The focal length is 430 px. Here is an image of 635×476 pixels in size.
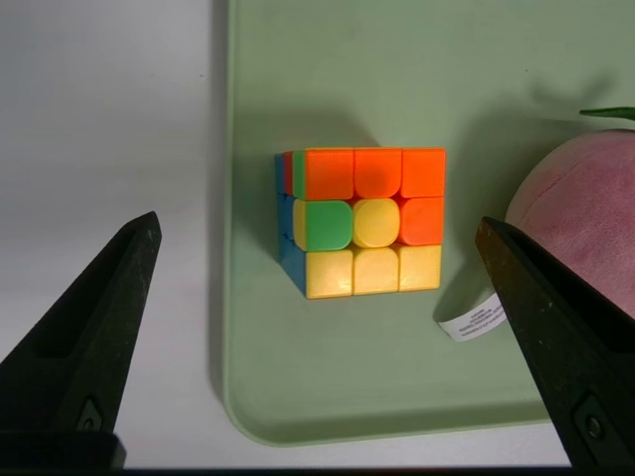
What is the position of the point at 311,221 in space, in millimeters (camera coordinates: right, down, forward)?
(-2, -6, 155)

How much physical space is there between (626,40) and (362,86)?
15.4 centimetres

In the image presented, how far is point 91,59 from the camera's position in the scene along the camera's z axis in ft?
0.582

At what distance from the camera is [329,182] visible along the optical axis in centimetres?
15.4

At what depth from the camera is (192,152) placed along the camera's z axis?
0.195 meters

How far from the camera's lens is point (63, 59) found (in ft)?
0.572

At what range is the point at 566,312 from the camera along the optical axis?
0.088m

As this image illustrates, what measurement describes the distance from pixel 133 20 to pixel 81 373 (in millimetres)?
167

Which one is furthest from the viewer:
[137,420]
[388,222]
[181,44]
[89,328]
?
[137,420]

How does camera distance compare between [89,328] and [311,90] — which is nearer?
[89,328]

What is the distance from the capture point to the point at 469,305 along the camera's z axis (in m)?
0.246

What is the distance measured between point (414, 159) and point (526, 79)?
0.116 metres

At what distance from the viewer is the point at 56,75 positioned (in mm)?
175

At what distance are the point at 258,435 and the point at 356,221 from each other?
132 millimetres

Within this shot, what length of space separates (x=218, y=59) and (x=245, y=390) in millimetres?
163

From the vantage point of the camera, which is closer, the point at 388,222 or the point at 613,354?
the point at 613,354

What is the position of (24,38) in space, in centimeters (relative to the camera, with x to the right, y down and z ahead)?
(-12.3, -8.4, 16.9)

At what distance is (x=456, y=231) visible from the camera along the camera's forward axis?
236 millimetres

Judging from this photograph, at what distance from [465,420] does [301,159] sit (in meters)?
0.190

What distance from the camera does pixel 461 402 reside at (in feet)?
0.839

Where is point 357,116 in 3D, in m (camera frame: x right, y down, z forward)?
(0.019, -0.060, 0.211)

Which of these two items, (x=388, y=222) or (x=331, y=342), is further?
(x=331, y=342)

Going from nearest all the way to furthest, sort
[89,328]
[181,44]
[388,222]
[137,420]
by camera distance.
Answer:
1. [89,328]
2. [388,222]
3. [181,44]
4. [137,420]
